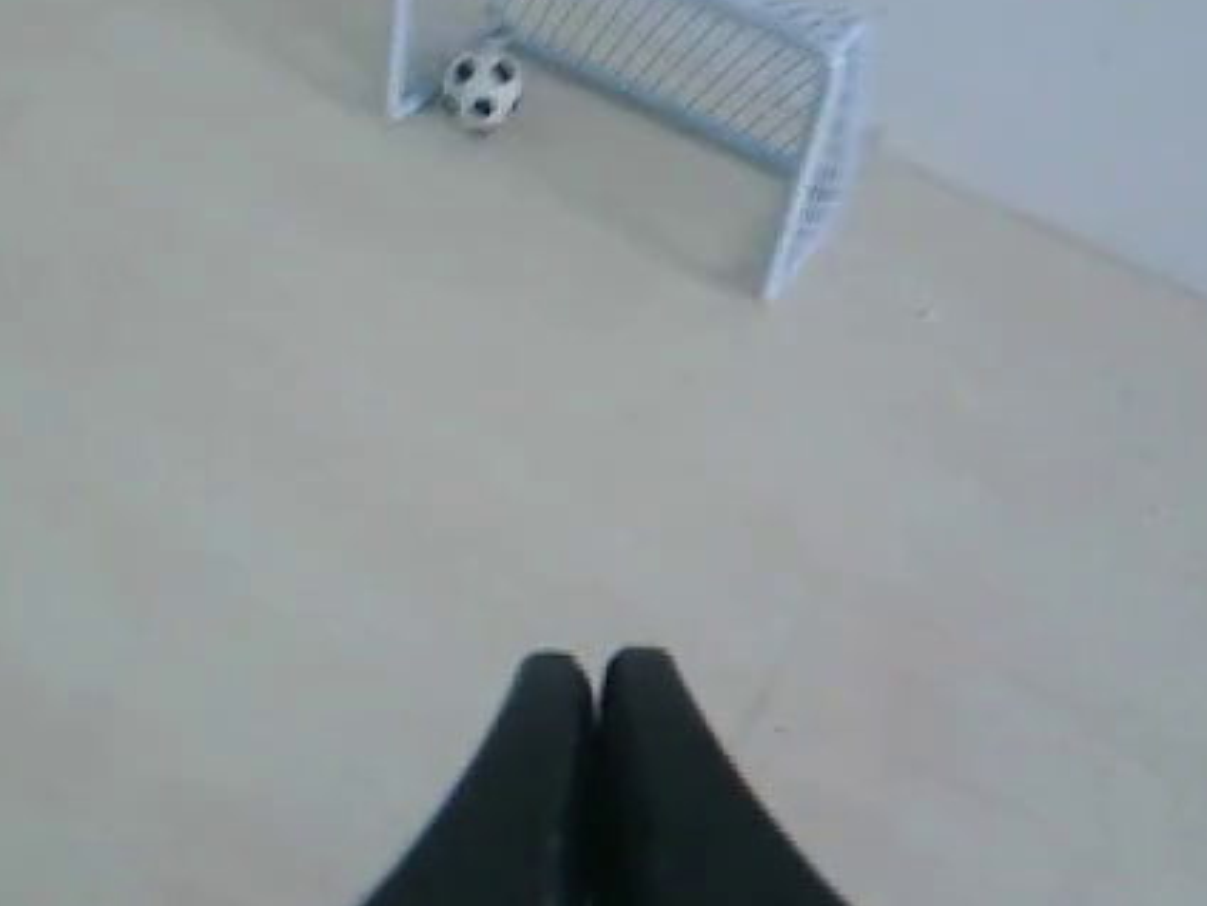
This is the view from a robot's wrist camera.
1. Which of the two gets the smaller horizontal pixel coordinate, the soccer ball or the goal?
The soccer ball.
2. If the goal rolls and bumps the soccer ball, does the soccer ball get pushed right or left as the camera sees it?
Left.
